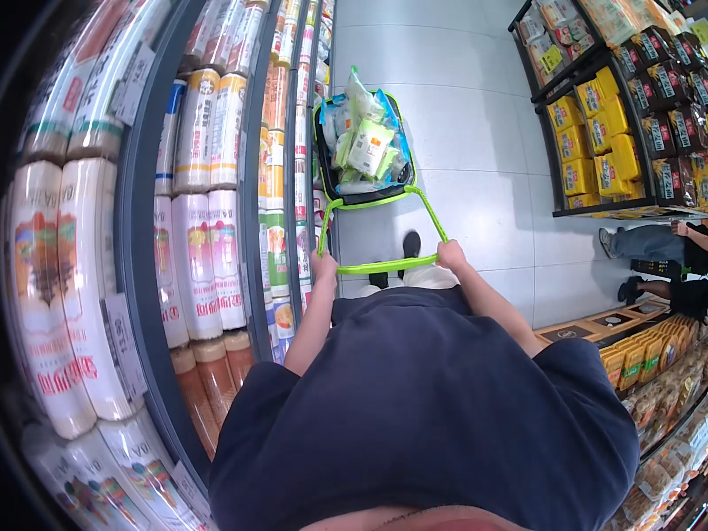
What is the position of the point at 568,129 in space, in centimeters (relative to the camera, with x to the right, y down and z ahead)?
(133.2, -87.7, 115.1)

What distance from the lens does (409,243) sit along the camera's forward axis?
4.904ft

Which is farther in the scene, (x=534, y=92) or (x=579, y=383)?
(x=534, y=92)

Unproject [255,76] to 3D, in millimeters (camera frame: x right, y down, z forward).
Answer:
(-236, -421, 476)

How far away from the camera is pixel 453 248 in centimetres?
63.3

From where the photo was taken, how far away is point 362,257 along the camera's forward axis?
4.961 feet

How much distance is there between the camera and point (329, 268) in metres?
0.636

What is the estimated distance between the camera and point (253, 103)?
48.6 centimetres

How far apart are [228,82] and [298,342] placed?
54.8cm

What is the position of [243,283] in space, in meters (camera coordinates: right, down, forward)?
(-0.205, 0.033, 0.470)

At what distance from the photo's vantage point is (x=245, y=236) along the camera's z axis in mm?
493

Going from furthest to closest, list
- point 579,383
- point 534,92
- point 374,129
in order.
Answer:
point 534,92 > point 374,129 > point 579,383

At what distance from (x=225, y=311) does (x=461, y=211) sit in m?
1.455

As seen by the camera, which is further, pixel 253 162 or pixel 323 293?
pixel 323 293

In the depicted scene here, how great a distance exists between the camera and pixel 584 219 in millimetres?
1409

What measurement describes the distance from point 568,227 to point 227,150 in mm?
2001

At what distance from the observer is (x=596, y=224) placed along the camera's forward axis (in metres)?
1.404

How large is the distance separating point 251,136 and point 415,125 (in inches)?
53.46

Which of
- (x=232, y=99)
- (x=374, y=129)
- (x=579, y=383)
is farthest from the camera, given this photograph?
(x=374, y=129)

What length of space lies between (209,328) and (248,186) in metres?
0.277

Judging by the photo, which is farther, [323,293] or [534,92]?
[534,92]

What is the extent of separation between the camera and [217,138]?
1.385 ft

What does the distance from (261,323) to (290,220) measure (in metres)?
0.378
